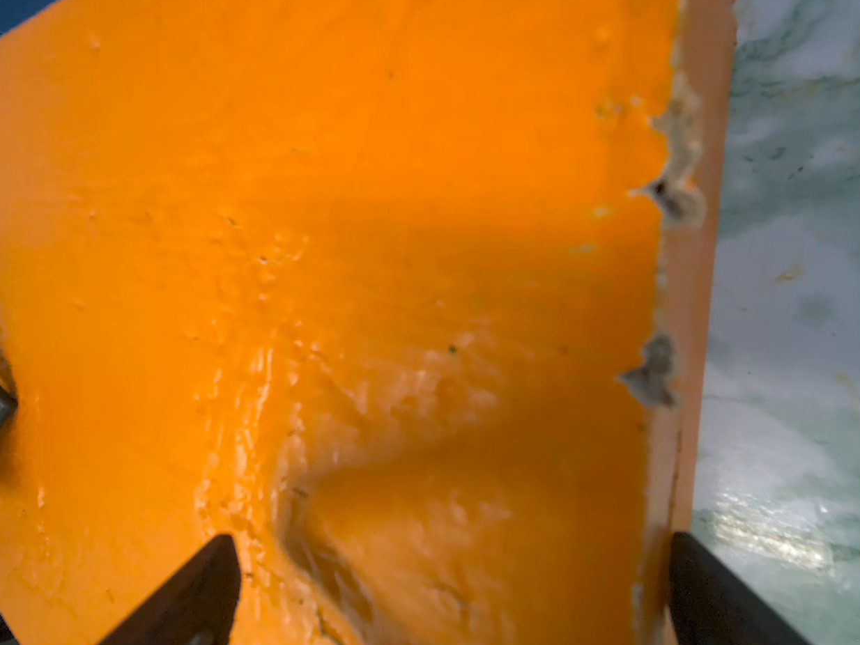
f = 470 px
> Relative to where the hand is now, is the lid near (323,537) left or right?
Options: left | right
left
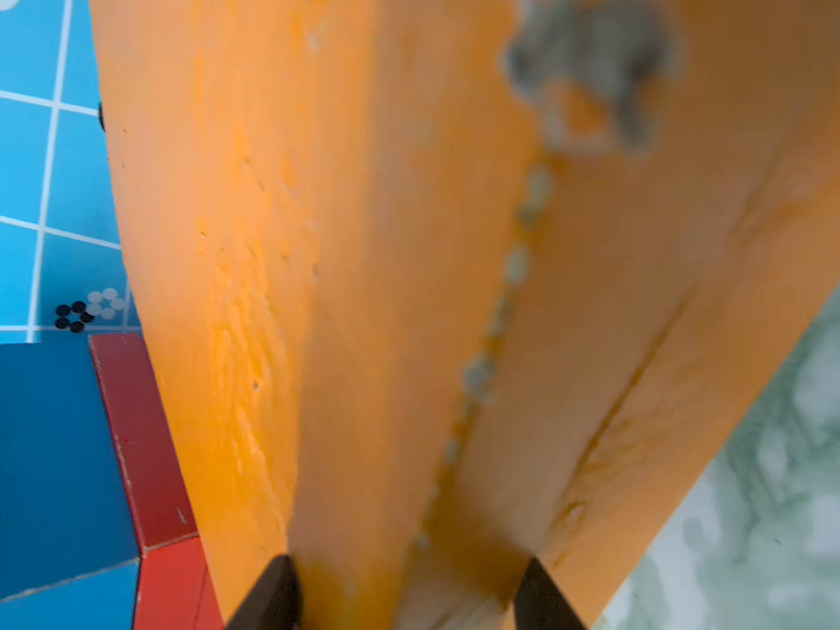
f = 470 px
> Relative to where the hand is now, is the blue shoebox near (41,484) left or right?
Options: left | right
left
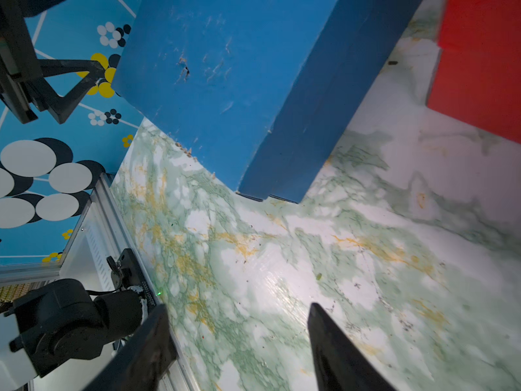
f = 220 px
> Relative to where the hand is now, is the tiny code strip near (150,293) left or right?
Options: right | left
left
